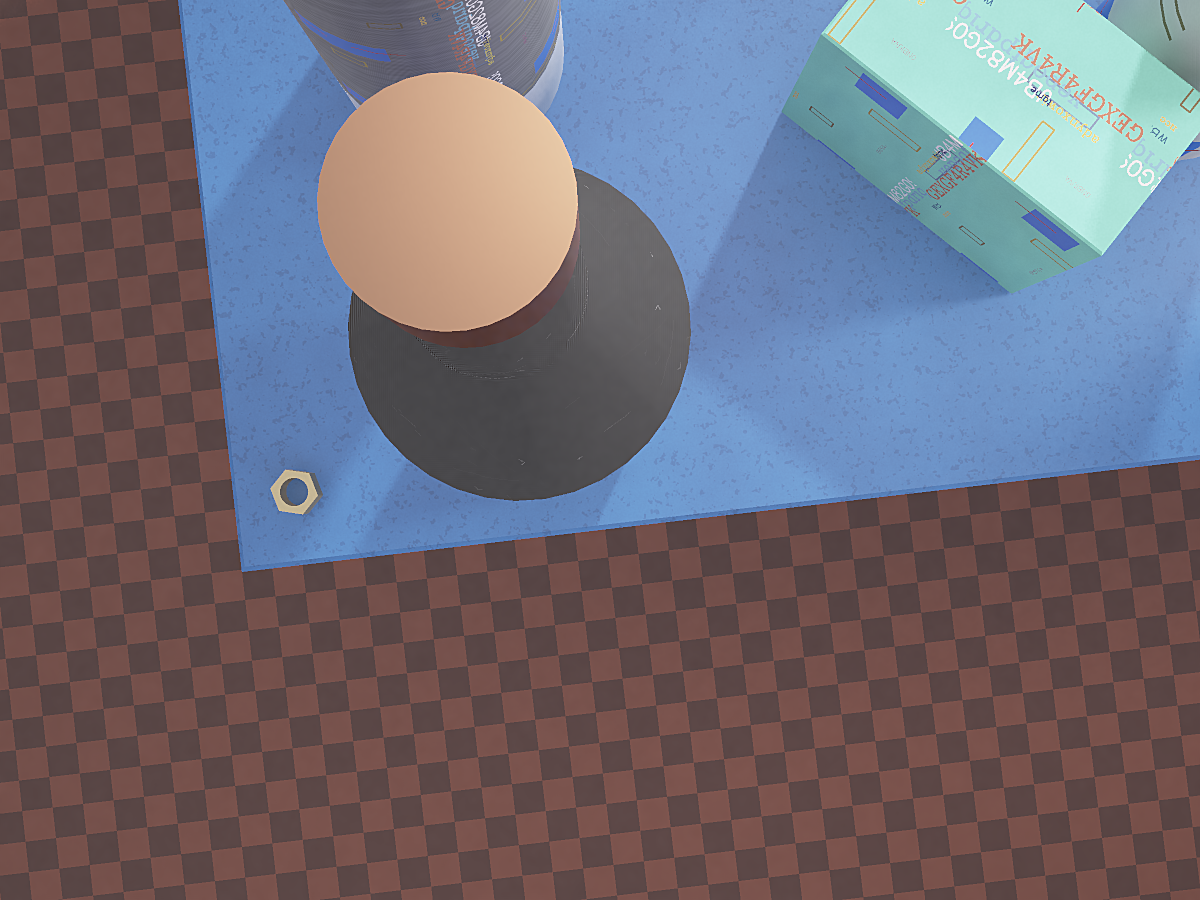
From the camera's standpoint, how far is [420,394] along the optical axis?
205mm

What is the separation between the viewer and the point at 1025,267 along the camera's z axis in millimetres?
396

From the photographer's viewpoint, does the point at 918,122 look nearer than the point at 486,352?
No

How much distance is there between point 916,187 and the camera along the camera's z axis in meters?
0.401

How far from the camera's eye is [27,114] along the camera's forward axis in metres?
1.243

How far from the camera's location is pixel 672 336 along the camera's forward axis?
229 millimetres

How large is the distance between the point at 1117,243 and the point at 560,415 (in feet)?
1.037

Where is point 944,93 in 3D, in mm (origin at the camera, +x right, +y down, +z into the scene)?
(111, -115, 349)

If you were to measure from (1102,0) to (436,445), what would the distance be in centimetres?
35.8

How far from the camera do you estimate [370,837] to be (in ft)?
4.038

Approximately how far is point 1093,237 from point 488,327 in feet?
0.941

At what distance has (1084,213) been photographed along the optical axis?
1.144ft

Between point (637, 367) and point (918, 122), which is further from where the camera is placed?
point (918, 122)

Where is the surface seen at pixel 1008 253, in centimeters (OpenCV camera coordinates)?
(15.0, -7.2, 39.6)

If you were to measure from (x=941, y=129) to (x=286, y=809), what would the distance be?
3.681 ft

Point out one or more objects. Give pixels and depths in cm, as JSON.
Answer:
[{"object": "nut", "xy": [282, 495], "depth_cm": 41.9}]

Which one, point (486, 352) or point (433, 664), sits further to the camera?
point (433, 664)

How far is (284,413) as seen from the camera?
1.394ft
